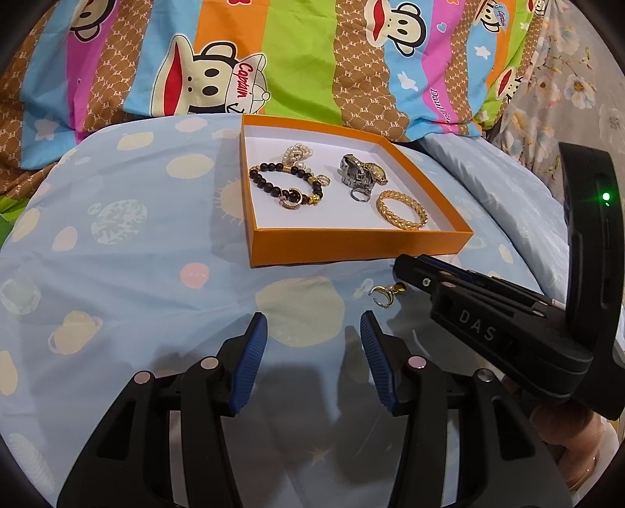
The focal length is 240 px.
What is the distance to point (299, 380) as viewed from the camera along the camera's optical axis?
0.113m

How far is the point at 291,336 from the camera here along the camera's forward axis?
0.420 ft

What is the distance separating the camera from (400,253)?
185mm

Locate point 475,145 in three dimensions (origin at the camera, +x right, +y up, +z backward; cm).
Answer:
(52.6, 34.8, -58.4)

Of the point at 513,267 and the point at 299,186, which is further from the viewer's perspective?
the point at 513,267

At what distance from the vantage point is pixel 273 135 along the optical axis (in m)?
0.277

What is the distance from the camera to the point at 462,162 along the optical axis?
375 mm

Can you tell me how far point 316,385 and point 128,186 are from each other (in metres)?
0.220

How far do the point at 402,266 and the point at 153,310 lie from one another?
166 mm

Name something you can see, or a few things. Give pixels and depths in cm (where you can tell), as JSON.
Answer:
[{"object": "gold cuff", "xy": [402, 211]}, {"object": "small gold hoop earring", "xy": [381, 296]}, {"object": "black bead bracelet", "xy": [287, 183]}, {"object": "orange box", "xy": [351, 244], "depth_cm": 15.8}, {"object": "colourful striped monkey-print quilt", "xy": [273, 58], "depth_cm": 32.7}, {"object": "floral cloth", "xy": [566, 86]}]

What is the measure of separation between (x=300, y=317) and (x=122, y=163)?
0.795ft

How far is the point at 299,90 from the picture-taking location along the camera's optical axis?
366 mm

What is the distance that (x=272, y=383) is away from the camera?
0.356ft

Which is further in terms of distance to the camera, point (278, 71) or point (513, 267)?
point (278, 71)

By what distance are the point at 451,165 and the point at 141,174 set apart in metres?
0.493

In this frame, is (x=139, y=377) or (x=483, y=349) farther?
(x=483, y=349)

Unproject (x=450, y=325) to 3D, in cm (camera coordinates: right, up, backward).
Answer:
(6.7, -3.5, -10.0)

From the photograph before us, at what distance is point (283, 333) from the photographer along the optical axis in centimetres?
12.8
